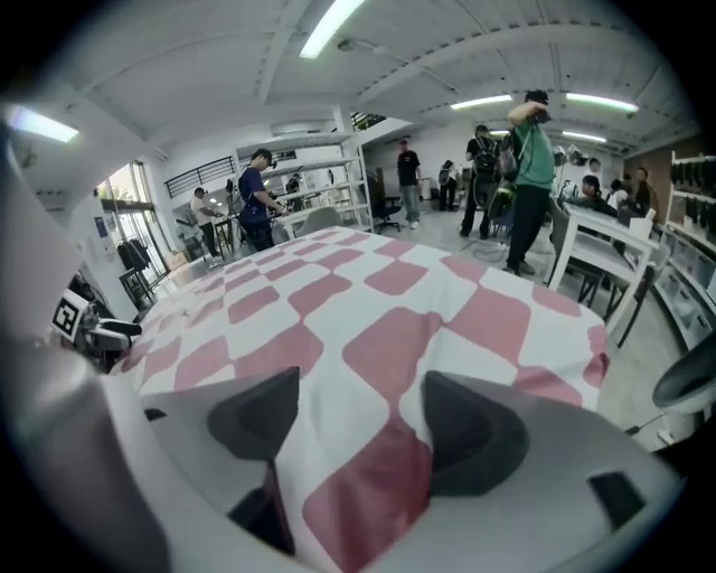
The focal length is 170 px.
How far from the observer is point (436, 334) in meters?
0.140

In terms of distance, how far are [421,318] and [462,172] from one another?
6.019 m

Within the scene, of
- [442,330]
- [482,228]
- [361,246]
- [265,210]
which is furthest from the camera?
[482,228]

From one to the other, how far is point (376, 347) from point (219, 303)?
0.962 ft

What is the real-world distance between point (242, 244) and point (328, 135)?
2.225 meters

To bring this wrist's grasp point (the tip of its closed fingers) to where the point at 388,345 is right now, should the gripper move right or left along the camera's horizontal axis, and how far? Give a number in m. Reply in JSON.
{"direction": "right", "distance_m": 0.030}

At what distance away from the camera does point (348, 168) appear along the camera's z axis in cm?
286.9

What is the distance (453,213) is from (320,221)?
4.158m

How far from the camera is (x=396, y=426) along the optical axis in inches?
3.30

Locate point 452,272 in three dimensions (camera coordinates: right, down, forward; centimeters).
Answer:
(12.8, -2.4, 21.9)

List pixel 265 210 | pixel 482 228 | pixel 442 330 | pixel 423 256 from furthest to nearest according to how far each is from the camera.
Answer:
pixel 482 228, pixel 265 210, pixel 423 256, pixel 442 330

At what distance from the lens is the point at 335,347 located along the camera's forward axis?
14.6cm

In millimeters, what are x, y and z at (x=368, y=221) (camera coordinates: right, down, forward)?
(139, -1340, 3157)

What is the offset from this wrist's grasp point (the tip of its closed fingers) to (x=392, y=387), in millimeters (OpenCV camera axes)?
(28, 16, 1)

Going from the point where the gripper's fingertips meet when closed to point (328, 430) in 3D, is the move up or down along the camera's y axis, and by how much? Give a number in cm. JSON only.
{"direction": "down", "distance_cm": 3.7}

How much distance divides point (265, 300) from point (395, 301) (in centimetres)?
19.0

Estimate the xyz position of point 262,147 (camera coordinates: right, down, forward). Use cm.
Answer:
(-141.8, -203.6, 177.3)

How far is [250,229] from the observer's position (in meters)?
1.554

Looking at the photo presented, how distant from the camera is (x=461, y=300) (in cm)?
16.9

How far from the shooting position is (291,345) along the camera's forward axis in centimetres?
15.5

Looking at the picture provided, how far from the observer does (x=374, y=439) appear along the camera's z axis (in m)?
0.080

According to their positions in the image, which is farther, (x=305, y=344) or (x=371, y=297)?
(x=371, y=297)

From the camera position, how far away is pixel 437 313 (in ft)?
0.523

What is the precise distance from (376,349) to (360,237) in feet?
1.119

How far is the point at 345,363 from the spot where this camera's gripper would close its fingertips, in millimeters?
26

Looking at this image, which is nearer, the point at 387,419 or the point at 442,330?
the point at 387,419
